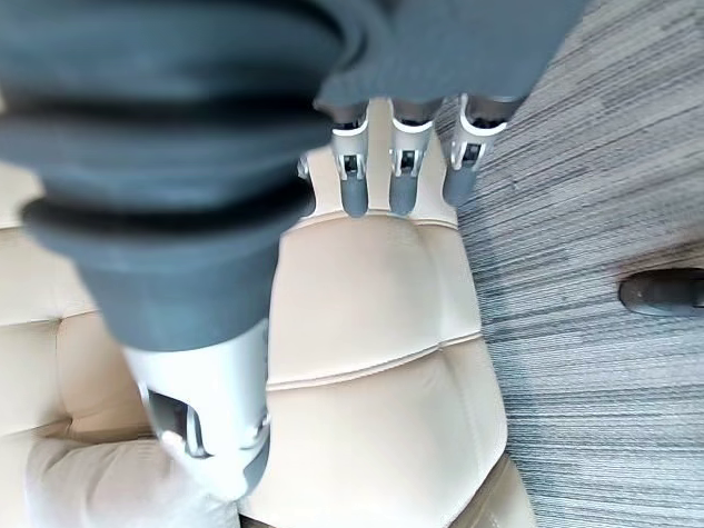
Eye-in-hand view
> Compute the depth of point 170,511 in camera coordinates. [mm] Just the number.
419
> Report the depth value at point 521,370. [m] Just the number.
0.654
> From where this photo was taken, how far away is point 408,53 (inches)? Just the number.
2.5
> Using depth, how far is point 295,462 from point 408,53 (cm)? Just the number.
43.2
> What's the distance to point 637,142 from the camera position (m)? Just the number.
0.566
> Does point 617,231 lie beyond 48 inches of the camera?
No
